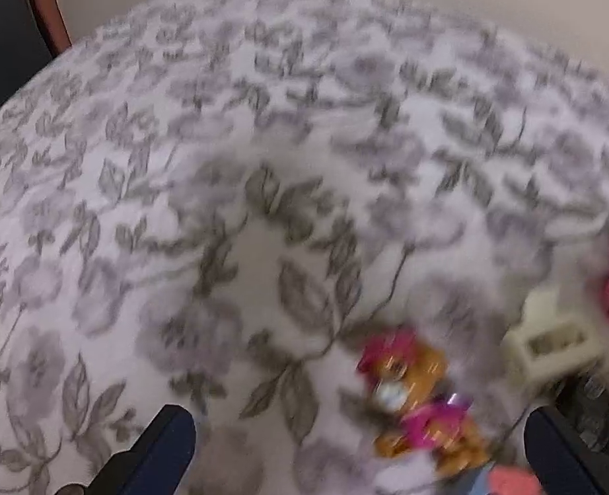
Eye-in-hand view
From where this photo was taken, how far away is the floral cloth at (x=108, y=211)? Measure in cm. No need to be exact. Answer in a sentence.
Measured from the camera, the floral cloth at (x=108, y=211) is 31 cm away.

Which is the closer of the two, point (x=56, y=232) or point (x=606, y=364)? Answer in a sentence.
From the camera's viewpoint, the closer of point (x=56, y=232) and point (x=606, y=364) is point (x=606, y=364).

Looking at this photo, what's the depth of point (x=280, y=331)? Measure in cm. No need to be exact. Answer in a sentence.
The camera sees point (x=280, y=331) at a depth of 23 cm.

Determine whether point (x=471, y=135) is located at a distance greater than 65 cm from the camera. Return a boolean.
False

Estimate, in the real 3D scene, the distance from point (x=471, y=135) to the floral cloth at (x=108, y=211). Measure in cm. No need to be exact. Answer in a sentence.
A string stretched from point (x=471, y=135) to the floral cloth at (x=108, y=211) would measure 30 cm.

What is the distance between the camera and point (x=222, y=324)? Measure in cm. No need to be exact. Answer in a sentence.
The depth of point (x=222, y=324) is 24 cm.

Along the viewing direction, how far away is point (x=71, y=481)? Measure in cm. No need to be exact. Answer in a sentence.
The depth of point (x=71, y=481) is 19 cm.

